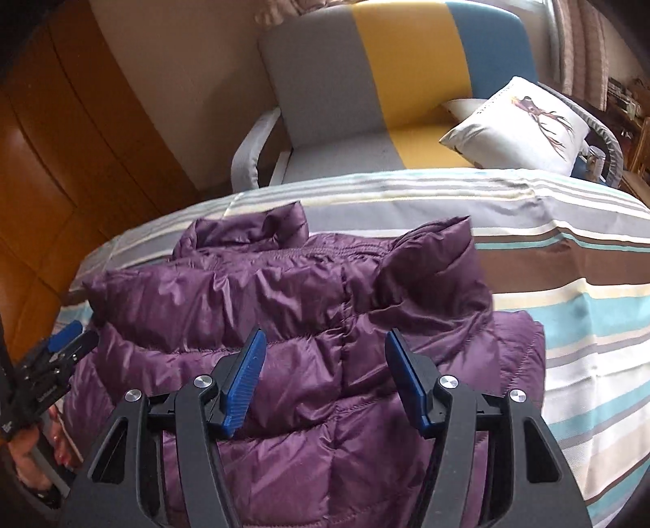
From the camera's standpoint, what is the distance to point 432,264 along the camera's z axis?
0.15 meters

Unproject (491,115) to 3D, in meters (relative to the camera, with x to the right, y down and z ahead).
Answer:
(0.437, -0.406, 0.441)

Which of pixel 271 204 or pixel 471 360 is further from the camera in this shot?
pixel 271 204

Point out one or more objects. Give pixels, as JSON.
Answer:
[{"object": "white printed cushion", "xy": [524, 122]}]

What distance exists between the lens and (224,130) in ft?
3.84

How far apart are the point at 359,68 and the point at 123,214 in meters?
1.30

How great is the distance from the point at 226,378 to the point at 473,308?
0.492 ft

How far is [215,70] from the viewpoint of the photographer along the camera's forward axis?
2.864 feet

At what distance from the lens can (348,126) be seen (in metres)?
0.81

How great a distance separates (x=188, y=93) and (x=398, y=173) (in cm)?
135.3

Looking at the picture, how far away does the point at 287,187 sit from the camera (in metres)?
0.38

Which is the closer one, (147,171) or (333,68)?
(333,68)

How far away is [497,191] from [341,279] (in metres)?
0.25

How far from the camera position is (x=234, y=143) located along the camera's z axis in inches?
48.65

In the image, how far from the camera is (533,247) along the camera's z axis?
7.75 inches

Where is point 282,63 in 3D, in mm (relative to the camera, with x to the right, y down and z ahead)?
(-146, -758, 667)

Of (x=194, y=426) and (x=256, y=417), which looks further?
(x=256, y=417)

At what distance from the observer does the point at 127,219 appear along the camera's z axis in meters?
1.02
